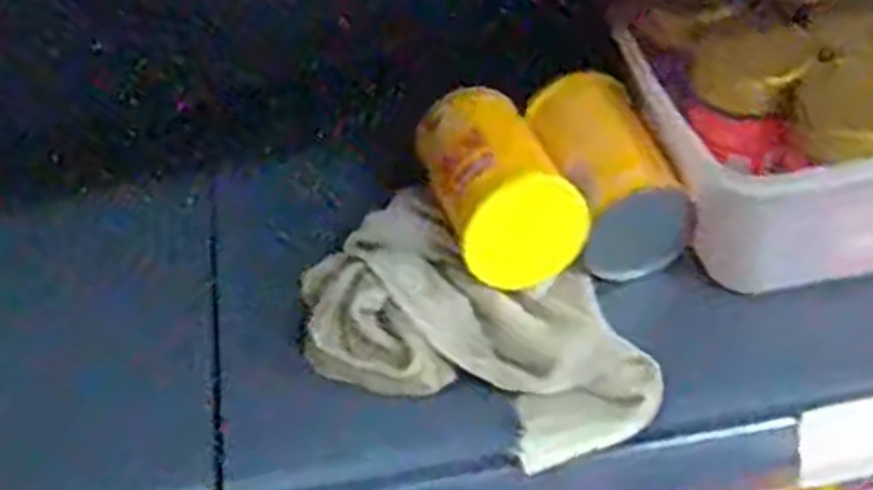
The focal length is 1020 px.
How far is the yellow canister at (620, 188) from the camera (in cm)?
60.1
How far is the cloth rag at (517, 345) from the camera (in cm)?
55.9
